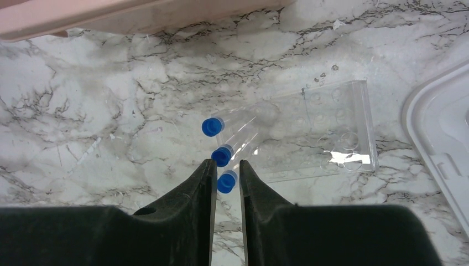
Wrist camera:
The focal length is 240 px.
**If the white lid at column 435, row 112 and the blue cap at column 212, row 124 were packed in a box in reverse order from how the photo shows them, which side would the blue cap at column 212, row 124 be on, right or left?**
right

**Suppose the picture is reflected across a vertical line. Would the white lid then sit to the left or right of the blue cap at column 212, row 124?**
left

